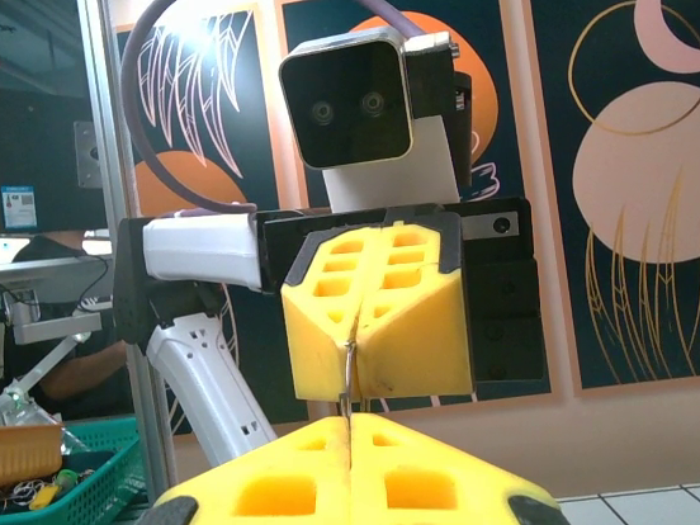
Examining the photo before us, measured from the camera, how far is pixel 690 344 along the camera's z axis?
2.315 ft

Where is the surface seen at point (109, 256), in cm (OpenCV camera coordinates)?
(-40.8, -1.0, 83.6)

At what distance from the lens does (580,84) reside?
0.702 m

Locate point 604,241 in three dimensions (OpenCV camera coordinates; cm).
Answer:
(35.7, -2.9, 70.9)

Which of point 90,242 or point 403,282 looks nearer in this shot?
point 403,282

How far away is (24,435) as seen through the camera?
64.0cm

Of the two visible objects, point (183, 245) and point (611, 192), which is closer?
point (183, 245)

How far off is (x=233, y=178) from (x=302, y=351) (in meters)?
0.636

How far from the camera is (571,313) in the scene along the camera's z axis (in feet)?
2.340

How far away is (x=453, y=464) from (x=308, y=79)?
0.137m

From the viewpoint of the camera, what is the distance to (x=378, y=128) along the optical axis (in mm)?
176

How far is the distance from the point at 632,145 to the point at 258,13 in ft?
1.852

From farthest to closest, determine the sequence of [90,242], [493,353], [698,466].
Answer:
[90,242]
[698,466]
[493,353]

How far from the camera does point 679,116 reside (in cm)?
69.8

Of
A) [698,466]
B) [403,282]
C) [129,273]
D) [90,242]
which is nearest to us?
[403,282]

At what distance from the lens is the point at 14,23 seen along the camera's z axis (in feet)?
12.506

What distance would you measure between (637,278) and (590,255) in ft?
0.237

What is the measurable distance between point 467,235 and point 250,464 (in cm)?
13.6

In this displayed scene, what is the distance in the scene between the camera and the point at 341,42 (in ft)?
0.544

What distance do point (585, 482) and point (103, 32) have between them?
0.934m

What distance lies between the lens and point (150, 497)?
0.725 m

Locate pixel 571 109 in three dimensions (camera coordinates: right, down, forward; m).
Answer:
(0.310, -0.214, 0.704)

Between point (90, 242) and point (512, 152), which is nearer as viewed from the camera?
point (512, 152)
